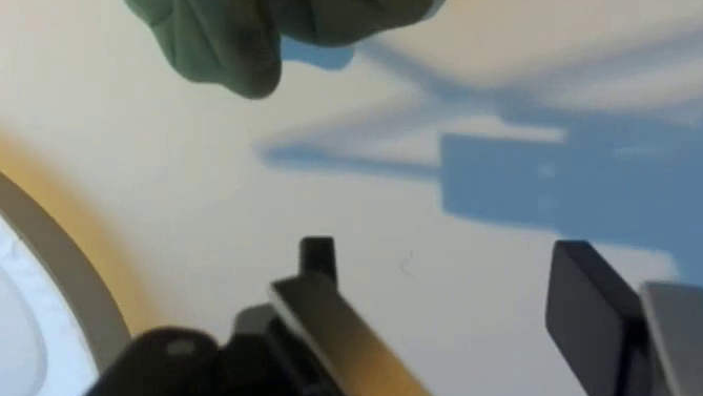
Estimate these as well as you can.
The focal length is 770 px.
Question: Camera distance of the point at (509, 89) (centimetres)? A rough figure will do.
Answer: It's roughly 23 cm from the lens.

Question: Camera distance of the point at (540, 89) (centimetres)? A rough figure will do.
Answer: It's roughly 23 cm from the lens.

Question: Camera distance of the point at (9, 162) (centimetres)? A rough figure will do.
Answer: It's roughly 29 cm from the lens.

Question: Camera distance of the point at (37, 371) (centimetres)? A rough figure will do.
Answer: It's roughly 36 cm from the lens.

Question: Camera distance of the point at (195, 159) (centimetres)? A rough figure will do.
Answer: It's roughly 27 cm from the lens.

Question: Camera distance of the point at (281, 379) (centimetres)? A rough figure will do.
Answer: It's roughly 11 cm from the lens.

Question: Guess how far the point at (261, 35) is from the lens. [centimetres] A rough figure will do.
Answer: It's about 18 cm away.

